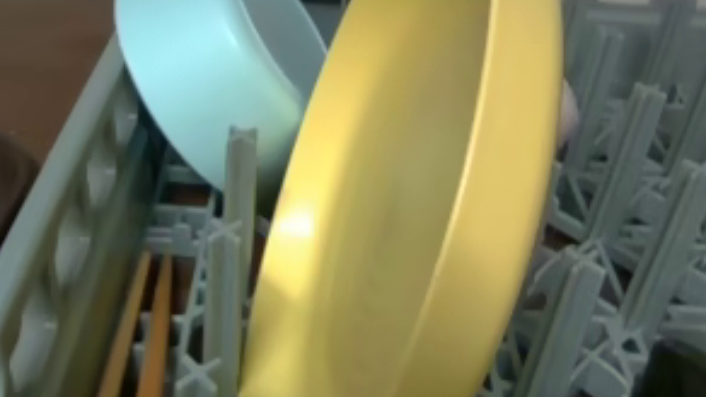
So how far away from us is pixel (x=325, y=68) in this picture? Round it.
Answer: 30 cm
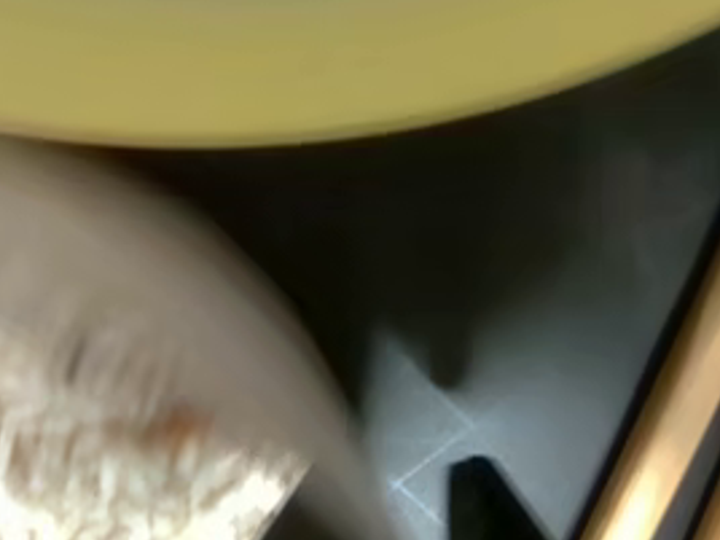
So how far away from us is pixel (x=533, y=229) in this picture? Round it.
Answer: 10 cm
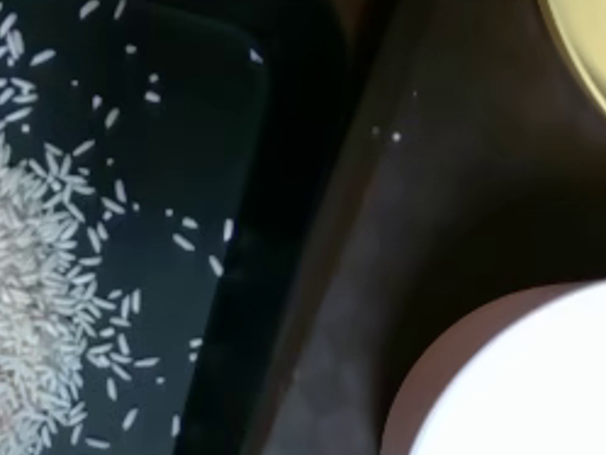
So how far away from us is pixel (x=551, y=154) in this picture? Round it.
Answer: 24 cm
